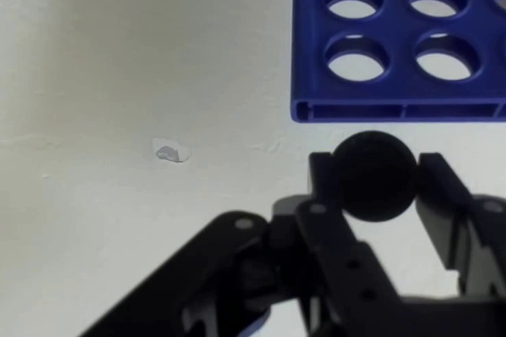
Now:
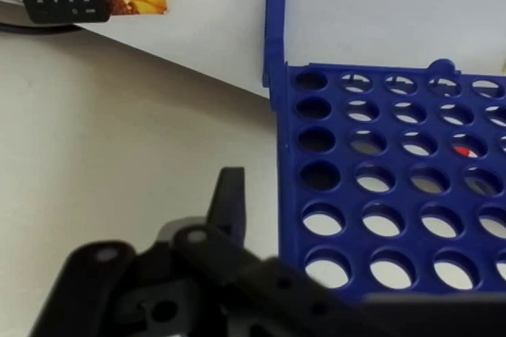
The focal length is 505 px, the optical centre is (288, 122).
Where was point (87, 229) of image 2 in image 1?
[114, 29]
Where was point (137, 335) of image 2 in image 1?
on the gripper
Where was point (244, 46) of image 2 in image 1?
out of view
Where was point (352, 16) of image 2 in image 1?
out of view
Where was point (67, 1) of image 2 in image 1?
out of view
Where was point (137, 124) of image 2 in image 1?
out of view
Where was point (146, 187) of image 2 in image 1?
out of view
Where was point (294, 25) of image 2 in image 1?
out of view
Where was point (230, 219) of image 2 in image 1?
on the gripper
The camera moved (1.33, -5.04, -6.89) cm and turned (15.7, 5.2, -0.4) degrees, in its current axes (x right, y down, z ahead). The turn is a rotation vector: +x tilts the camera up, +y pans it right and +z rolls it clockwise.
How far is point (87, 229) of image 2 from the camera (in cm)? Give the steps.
Match in image 1: (114, 29)
Lens distortion: small
With the camera's turn undone = (114, 29) rotated by (-15.7, -5.2, 0.4) degrees = (64, 166)
Shift in y = 166 − 229 = -63 px
Pixels from centre = 166 − 122 = 44 px
Depth = (focal length × move down − pixels from centre × move ahead) / shift = (505 × (-5.04) − 44 × (-6.89)) / (-63) = (-2545.2 − (-303.16)) / (-63) = -2242.04 / (-63) = 35.6 cm
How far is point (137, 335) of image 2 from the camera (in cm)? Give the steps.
Match in image 1: it moves with the camera, so can't triangulate
Depth by eye ≈ 11.2 cm
